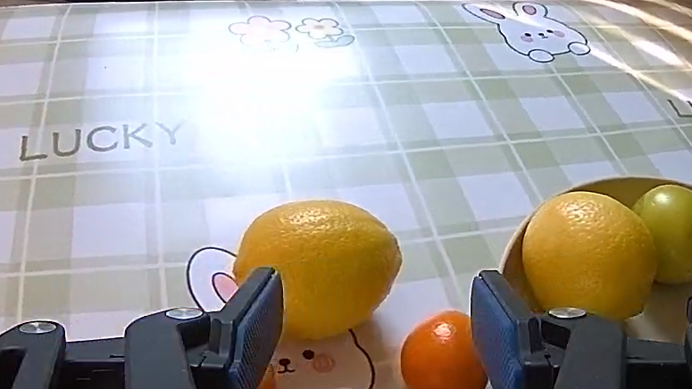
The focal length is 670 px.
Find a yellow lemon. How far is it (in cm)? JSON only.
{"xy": [334, 258], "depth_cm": 23.7}
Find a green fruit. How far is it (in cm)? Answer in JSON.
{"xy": [677, 214], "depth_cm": 28.1}
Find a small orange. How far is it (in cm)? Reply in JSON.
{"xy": [438, 355], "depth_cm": 23.4}
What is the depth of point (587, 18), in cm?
50.6
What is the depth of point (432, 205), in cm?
33.1
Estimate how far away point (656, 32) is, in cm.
50.8
